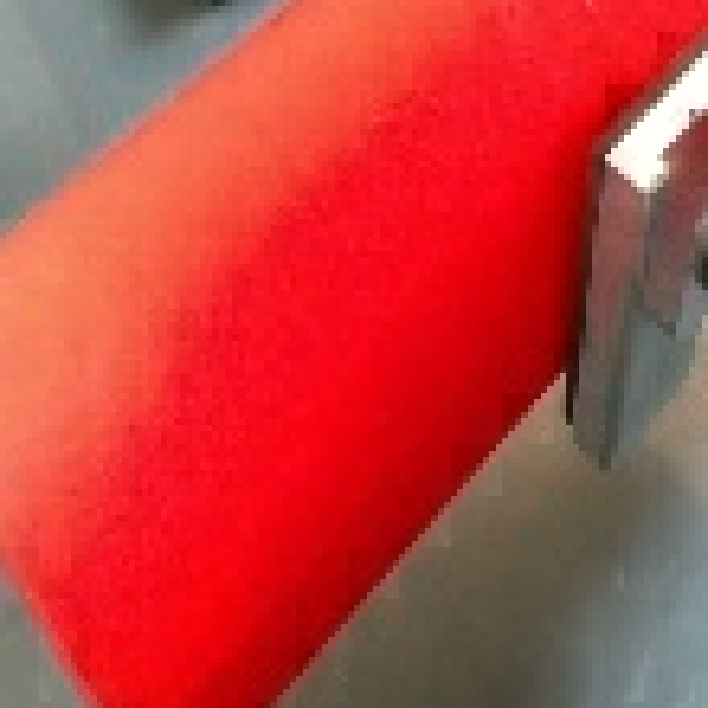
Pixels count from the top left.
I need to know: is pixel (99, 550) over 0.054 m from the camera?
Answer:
yes
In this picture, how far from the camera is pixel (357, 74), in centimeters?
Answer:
It's roughly 12.4 cm from the lens.
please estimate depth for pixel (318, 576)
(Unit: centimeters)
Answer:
Roughly 11.8 cm.
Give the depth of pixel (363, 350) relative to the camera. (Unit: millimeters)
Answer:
117 mm from the camera.
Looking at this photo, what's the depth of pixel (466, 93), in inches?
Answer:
I'd estimate 4.9 in.
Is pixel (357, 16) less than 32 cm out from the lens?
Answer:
yes
